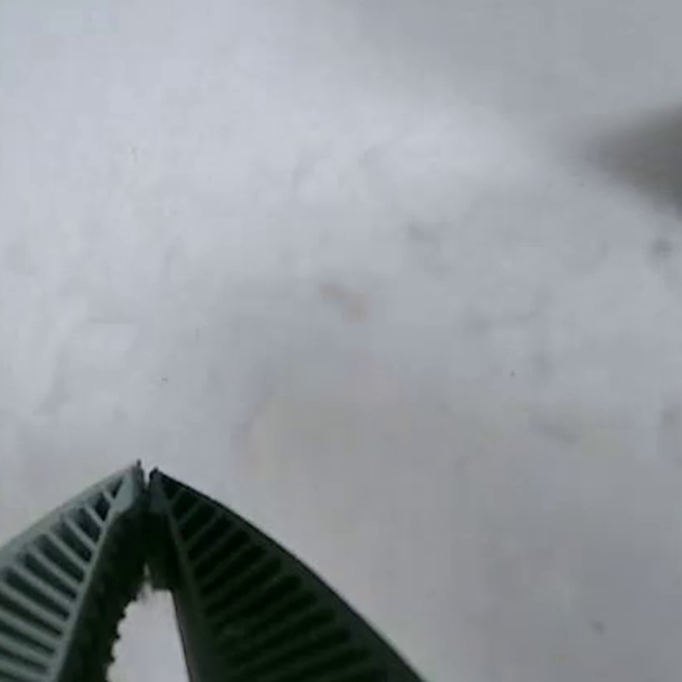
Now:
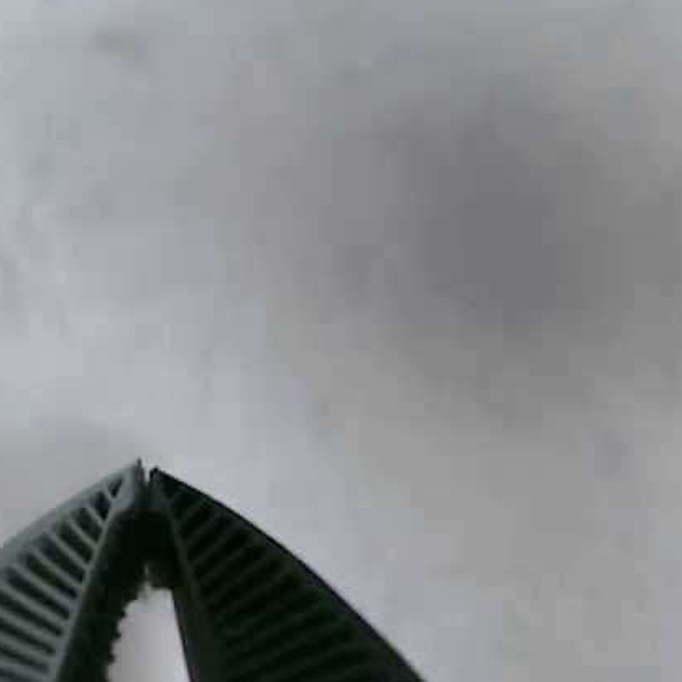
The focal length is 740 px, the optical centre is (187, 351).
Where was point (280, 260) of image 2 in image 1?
[474, 521]
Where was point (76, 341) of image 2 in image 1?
hidden
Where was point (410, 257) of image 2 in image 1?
[600, 546]
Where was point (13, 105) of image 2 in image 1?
[250, 336]
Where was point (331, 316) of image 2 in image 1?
[519, 586]
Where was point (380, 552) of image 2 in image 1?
out of view
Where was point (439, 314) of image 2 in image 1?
[626, 608]
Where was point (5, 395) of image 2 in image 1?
hidden
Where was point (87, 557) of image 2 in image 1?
on the gripper
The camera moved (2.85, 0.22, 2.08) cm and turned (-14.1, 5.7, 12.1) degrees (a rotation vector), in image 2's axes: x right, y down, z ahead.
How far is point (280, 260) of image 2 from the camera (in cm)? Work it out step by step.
Match in image 1: (474, 521)
Lens distortion: small
Corrected for the turn = (474, 521) rotated by (14.1, -5.7, -12.1) degrees = (397, 282)
Shift in x = 397 − 280 = 117 px
Pixels from centre = 397 − 187 = 210 px
Depth = (focal length × move right − pixels from centre × move ahead) / shift = (740 × 2.85 − 210 × 2.08) / 117 = (2109 − 436.8) / 117 = 1672.2 / 117 = 14.3 cm
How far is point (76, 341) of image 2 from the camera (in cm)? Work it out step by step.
Match in image 1: hidden, so can't triangulate
Depth ≈ 14.5 cm
